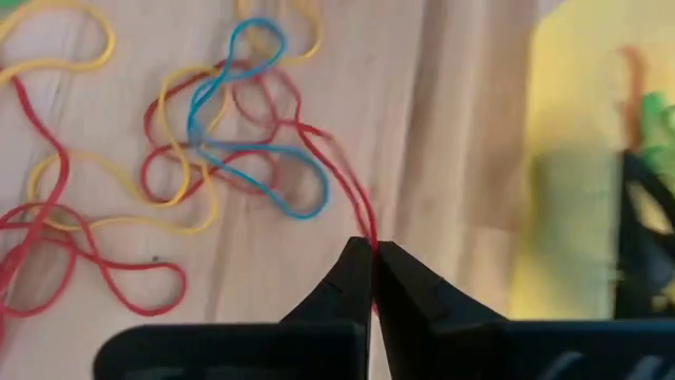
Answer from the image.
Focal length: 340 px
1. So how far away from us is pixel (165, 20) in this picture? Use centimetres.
17.5 cm.
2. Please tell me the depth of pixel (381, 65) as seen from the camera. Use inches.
8.1 in.
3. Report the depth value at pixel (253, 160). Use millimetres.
181 mm.
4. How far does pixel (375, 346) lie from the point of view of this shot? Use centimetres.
18.9 cm.
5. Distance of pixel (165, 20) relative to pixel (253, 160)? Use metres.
0.085 m.
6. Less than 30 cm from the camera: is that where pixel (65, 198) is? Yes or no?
Yes.
